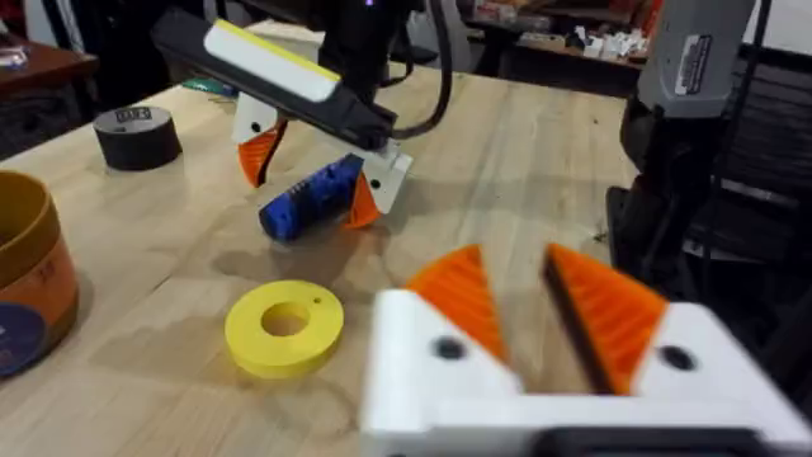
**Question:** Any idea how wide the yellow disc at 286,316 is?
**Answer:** ~8.6 cm

